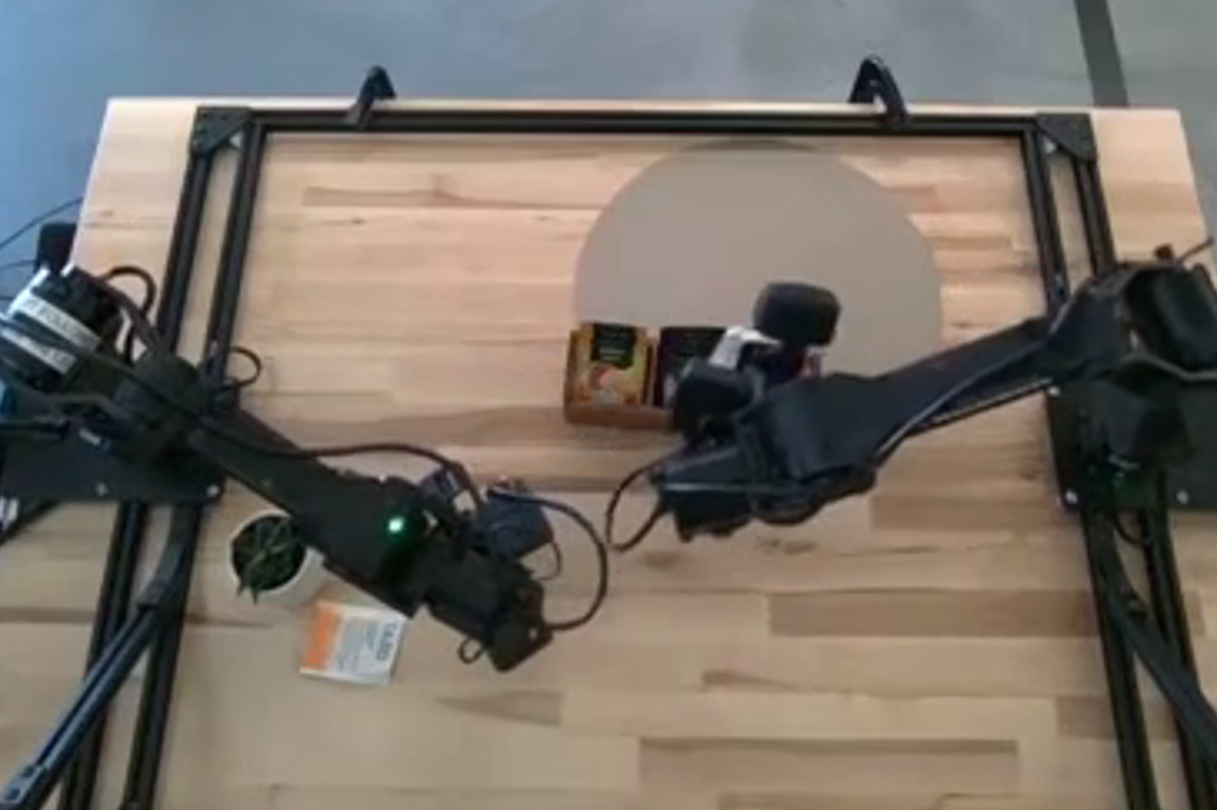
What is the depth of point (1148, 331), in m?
0.69
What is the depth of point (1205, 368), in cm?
67.1
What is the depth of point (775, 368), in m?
0.85
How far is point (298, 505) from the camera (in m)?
0.71
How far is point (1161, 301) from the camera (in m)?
0.68
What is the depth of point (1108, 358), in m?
0.64
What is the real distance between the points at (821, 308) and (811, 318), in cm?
1.1
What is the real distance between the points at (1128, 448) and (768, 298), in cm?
34.5
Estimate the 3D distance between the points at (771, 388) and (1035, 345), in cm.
22.1
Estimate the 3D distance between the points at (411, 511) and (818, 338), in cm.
33.5
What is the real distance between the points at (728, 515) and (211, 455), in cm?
35.0
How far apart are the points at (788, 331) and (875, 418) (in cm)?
15.3
